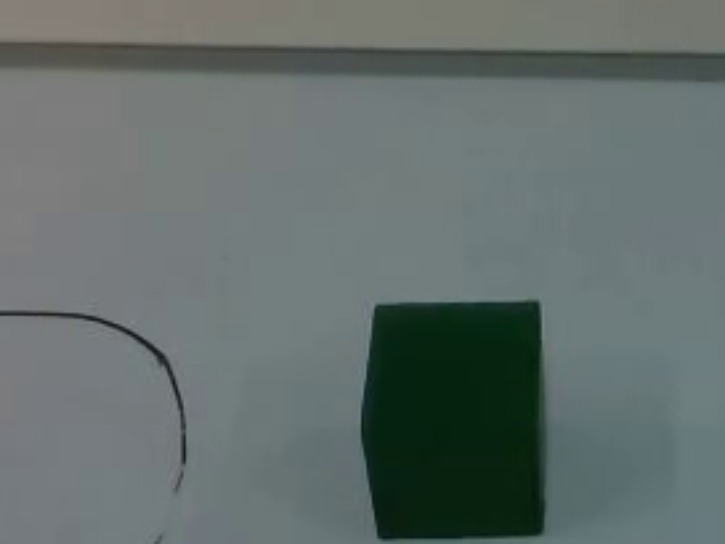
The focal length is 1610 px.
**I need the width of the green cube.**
4.9 centimetres

